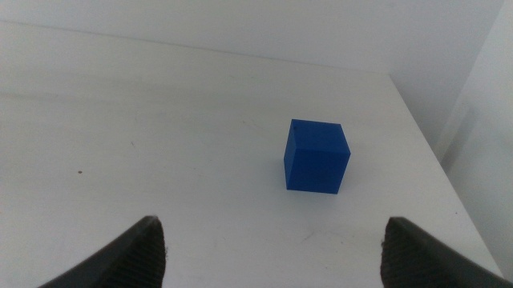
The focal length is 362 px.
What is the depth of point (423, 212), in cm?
35.8
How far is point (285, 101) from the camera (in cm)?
51.1
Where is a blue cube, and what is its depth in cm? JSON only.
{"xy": [317, 155], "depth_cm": 33.1}
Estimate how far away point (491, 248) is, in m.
0.503
